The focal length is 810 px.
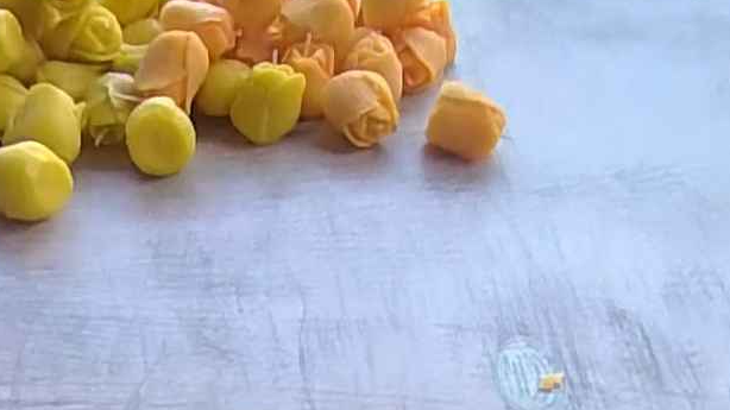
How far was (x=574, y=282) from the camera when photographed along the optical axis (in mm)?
364

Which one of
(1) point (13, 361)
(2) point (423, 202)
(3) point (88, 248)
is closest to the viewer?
(1) point (13, 361)

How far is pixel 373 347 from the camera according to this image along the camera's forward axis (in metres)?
0.324

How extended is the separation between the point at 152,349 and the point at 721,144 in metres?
0.338

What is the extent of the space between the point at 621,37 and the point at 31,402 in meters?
0.500

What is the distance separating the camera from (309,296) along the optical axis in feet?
1.138

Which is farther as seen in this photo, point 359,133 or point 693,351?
point 359,133

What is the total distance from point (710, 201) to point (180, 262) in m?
0.267

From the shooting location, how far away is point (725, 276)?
1.203 ft

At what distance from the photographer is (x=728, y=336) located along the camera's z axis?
1.099 ft

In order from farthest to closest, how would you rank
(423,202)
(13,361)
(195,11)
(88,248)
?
(195,11) → (423,202) → (88,248) → (13,361)

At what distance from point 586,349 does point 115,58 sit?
1.023 feet

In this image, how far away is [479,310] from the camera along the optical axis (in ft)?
1.123

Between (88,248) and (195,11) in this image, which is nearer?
(88,248)

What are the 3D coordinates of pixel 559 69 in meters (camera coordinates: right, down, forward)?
(0.134, -0.094, 0.567)

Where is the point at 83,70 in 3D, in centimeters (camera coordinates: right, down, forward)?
(-16.3, -7.8, 46.6)

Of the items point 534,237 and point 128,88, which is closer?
point 534,237

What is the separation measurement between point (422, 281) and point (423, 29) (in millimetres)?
237

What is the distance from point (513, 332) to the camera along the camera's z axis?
335mm

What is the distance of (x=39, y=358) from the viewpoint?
0.311 m

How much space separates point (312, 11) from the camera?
483mm

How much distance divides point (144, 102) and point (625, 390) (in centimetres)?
26.9

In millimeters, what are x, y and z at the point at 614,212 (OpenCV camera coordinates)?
(125, 4, 410)
